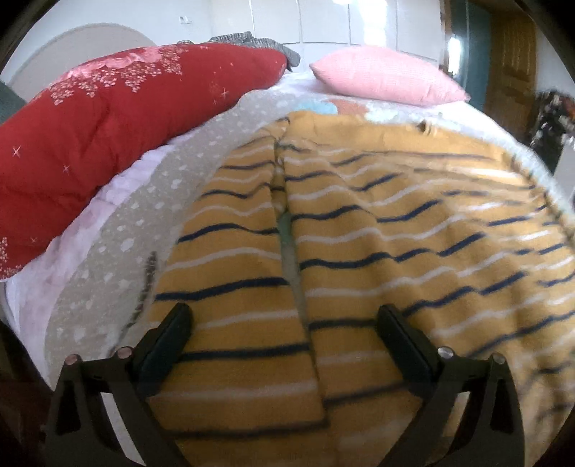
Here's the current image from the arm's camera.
<question>Can the camera see the pink pillow right now? Yes or no?</question>
<answer>yes</answer>
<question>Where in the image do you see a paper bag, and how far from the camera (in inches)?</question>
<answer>I can't answer that: there isn't a paper bag in the photo.</answer>
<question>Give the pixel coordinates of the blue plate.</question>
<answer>The camera can't see the blue plate from here.</answer>
<question>Find a grey dotted blanket and give the pixel.</question>
<answer>(118, 251)</answer>
